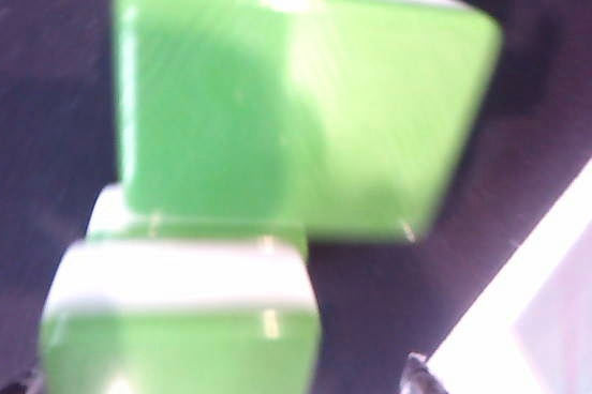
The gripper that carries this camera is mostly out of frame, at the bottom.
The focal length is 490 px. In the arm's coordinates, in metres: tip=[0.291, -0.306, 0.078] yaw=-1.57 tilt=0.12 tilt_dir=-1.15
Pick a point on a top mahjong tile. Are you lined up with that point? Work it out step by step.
Top mahjong tile: at (181, 367)
Spot straight below the gripper: (227, 375)
Gap right in the image: about -0.007 m
Gap up in the image: about 0.012 m
Image right, in the arm's axes = (cos(yaw), sin(yaw)) = (cos(-1.57), sin(-1.57)) = (0.001, -1.000)
Image up, in the arm's axes = (-sin(yaw), cos(yaw)) = (1.000, 0.001)
Move = gap right * image right + gap up * image up = -0.007 * (0.001, -1.000) + 0.012 * (1.000, 0.001) = (0.012, 0.007) m
Target = tip + move = (0.291, -0.306) + (0.012, 0.007) = (0.303, -0.299) m
Distance to move = sqrt(0.012^2 + 0.007^2) = 0.014 m
Lined up (within 0.02 m)? 0.014 < 0.02, so yes
